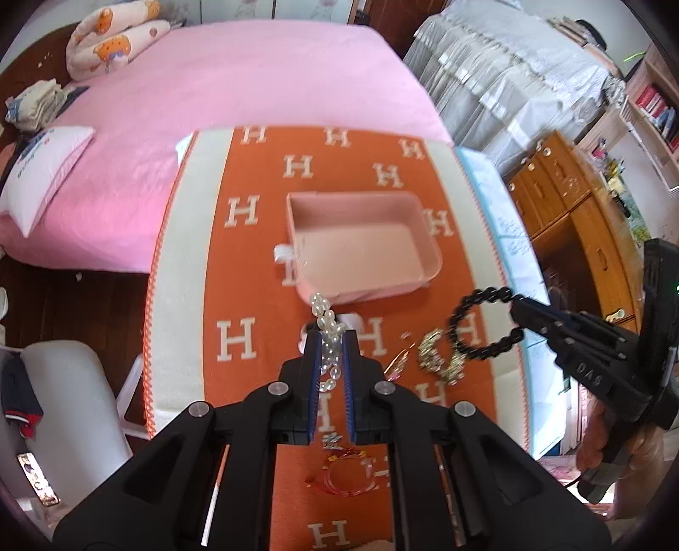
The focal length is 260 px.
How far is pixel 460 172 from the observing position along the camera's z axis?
18.99 inches

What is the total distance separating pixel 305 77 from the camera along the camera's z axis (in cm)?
77.0

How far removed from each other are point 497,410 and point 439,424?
34.8 centimetres

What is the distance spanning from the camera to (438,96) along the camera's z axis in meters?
1.442

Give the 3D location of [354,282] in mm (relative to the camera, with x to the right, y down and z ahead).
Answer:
(27, 17, 333)

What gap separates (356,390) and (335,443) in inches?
8.90

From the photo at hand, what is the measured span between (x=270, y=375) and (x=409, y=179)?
1.261 feet

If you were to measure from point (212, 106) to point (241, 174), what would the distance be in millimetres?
486

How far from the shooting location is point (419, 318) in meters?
0.332

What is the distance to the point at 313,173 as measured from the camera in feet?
1.316

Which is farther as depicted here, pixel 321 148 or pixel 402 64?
pixel 402 64

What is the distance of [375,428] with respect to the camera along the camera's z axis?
0.229ft

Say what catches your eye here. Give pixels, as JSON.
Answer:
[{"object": "pearl necklace", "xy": [326, 334]}, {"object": "red bangle", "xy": [348, 471]}]

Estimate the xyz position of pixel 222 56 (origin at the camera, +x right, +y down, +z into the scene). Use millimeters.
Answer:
(-493, -946, 799)

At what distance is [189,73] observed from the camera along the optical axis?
714mm

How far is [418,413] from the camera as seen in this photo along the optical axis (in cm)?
7.0

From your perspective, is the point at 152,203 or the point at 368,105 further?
the point at 368,105

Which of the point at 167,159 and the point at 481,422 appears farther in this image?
the point at 167,159
